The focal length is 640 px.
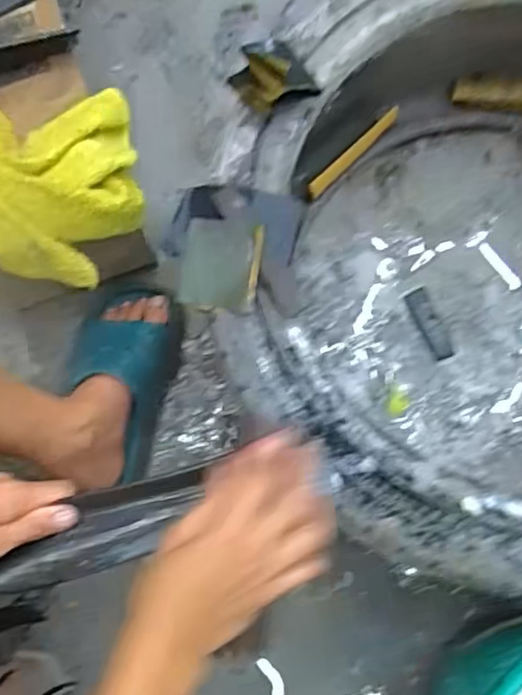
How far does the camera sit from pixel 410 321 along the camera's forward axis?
0.731m

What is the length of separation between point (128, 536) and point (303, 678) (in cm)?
32.1

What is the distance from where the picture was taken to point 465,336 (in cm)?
72.0

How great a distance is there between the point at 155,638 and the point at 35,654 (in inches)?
14.80

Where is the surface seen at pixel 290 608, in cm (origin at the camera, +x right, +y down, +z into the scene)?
(3.1, 27.5, 65.7)

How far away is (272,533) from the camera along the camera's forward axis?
403mm

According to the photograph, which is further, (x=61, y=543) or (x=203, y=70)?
(x=203, y=70)

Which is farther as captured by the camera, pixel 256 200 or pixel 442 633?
pixel 442 633

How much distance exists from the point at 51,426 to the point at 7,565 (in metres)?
0.163

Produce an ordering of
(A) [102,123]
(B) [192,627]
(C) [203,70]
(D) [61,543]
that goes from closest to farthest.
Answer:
(B) [192,627] < (D) [61,543] < (A) [102,123] < (C) [203,70]

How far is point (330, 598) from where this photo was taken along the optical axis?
2.146 ft

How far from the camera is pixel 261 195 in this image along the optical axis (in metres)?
0.539

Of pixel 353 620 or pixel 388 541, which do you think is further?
pixel 353 620

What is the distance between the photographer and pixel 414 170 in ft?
2.559

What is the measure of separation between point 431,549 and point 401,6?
0.470 meters

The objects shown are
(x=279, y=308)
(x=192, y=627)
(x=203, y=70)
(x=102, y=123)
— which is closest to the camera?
(x=192, y=627)

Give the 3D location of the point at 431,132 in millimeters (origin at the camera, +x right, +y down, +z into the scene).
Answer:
(205, -256, 769)

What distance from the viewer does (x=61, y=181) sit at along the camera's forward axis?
0.568m

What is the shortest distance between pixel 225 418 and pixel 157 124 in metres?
0.389

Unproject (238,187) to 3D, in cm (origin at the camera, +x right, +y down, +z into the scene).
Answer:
(-1.8, -13.3, 54.2)

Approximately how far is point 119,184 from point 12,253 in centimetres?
11.4

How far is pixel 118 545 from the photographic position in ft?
1.480

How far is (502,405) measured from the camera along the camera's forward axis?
2.299 feet
